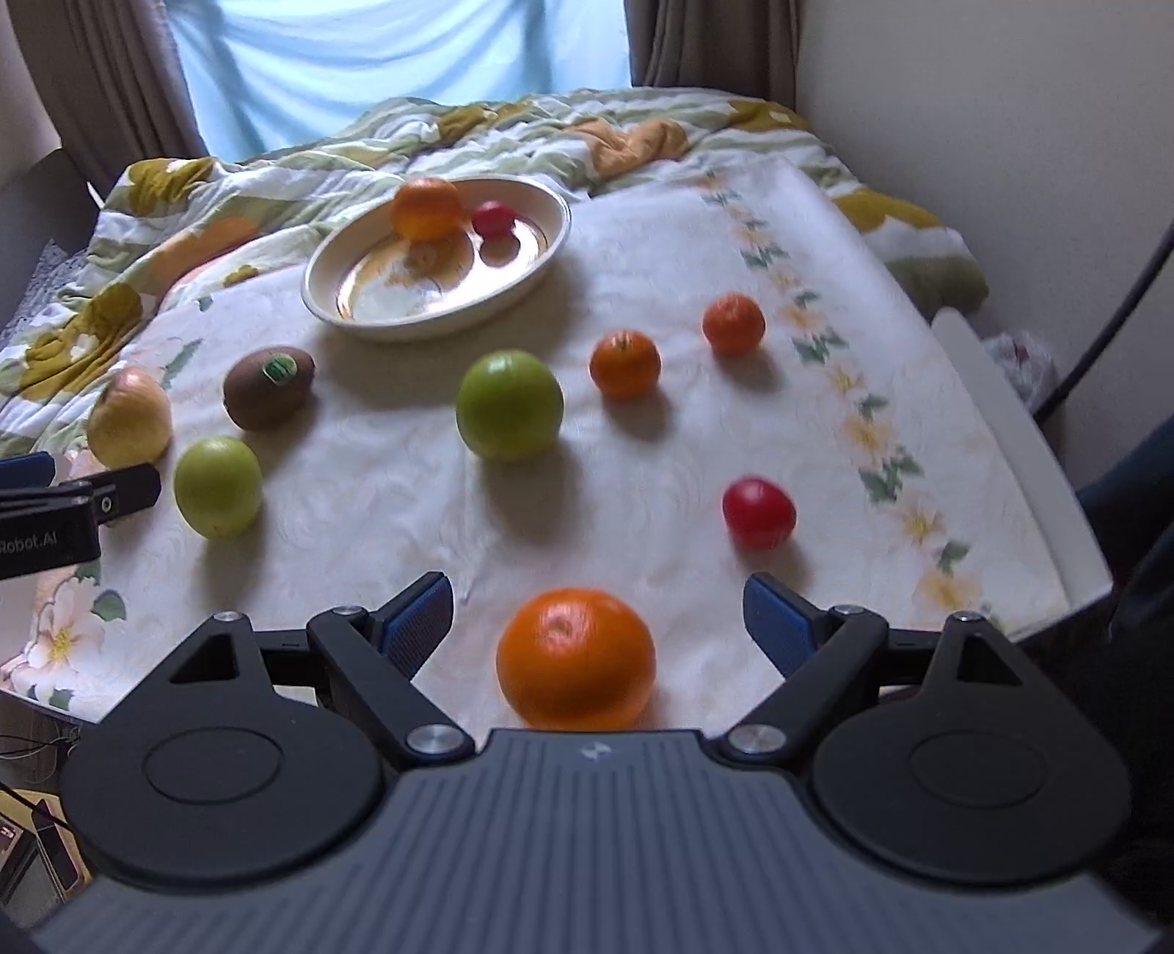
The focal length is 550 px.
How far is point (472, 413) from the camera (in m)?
0.247
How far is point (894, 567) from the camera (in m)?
0.218
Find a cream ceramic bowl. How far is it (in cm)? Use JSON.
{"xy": [381, 286], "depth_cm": 37.0}
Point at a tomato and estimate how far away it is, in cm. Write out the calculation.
Location: (756, 508)
Opposite edges: (741, 478), (775, 546)
Span in the image = sqrt((775 - 741)^2 + (546 - 478)^2) = 76 px
Physical span ≈ 3.3 cm
Distance from the camera = focal length * physical span / span in the image = 550 * 3.3 / 76 = 23.9 cm
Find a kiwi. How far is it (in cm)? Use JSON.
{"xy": [266, 385], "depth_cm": 27.8}
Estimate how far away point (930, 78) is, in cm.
65.8
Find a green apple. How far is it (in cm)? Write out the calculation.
Location: (507, 398)
Opposite edges: (509, 350), (509, 461)
Span in the image = 461 - 350 = 111 px
Physical span ≈ 5.1 cm
Distance from the camera = focal length * physical span / span in the image = 550 * 5.1 / 111 = 25.3 cm
